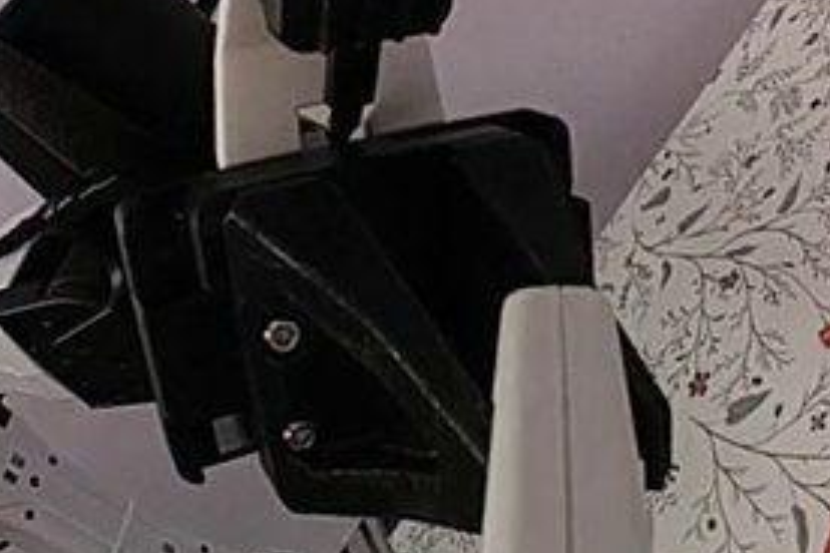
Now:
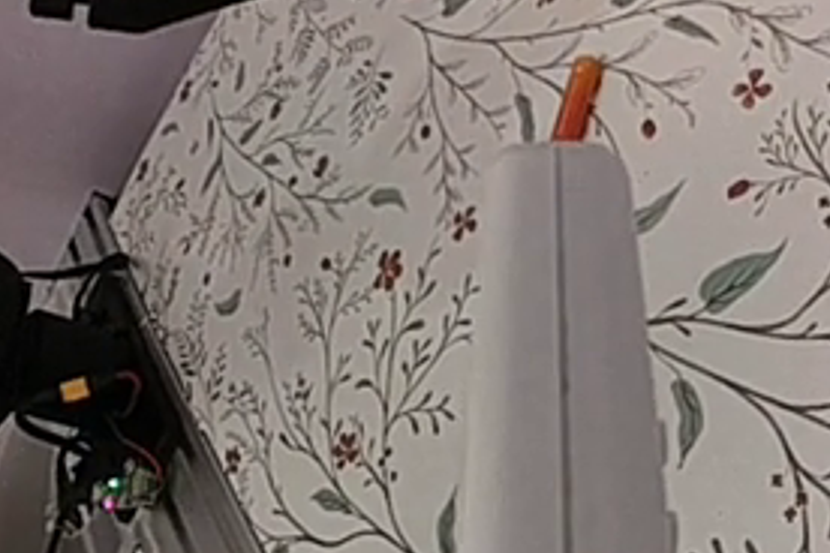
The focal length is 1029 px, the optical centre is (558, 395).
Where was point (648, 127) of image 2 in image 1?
out of view
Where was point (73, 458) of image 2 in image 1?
out of view
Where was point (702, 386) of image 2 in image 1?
out of view
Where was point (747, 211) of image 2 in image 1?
out of view
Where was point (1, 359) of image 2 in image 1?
out of view
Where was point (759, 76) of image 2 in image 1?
out of view
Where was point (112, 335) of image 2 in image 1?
out of view
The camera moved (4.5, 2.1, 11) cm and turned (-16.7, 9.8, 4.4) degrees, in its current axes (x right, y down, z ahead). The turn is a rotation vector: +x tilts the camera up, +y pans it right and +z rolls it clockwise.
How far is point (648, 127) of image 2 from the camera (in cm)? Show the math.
Match in image 1: out of view, so can't triangulate
Depth ≈ 34.5 cm
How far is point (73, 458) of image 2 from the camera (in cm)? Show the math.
Match in image 1: out of view, so can't triangulate
Depth ≈ 58.7 cm
